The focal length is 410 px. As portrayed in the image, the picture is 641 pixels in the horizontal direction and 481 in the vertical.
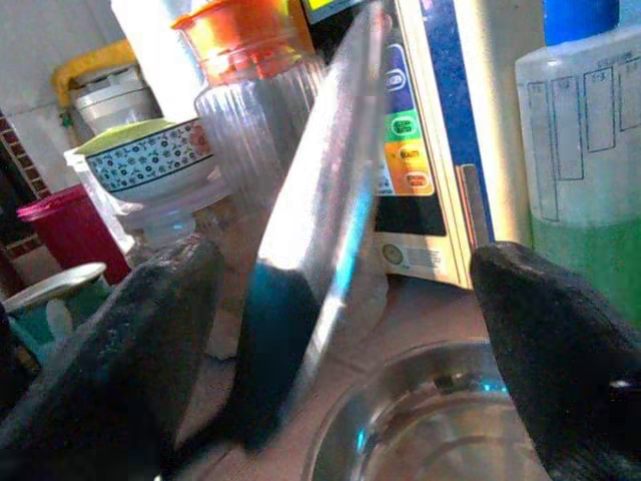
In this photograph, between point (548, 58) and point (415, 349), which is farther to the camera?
point (415, 349)

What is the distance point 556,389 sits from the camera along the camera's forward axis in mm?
68

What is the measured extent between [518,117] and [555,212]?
2.24 inches

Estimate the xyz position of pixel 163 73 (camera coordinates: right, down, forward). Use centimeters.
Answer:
(-17.9, -18.7, 46.3)

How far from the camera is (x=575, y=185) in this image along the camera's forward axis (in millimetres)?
210

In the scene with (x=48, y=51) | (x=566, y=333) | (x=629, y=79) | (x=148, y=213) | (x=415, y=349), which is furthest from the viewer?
(x=48, y=51)

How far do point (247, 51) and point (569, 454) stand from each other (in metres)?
0.255

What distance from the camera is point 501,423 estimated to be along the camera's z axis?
0.212 metres

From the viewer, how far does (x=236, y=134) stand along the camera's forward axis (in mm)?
269

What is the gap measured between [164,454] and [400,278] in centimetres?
32.1

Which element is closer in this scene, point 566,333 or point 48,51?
point 566,333

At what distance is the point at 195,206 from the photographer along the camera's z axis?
306 mm

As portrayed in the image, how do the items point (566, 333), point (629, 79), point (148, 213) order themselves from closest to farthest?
point (566, 333) < point (629, 79) < point (148, 213)

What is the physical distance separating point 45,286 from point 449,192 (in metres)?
0.365

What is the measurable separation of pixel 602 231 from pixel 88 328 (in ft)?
0.796

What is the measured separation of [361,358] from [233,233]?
0.449ft

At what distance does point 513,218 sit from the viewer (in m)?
0.251

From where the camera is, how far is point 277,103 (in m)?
0.262

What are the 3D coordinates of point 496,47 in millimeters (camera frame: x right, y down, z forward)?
(94, -100, 213)

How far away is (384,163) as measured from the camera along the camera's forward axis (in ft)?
0.970

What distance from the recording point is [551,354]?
69 millimetres

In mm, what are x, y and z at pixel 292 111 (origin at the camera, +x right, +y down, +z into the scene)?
(-18, -83, 270)

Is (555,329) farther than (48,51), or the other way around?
(48,51)
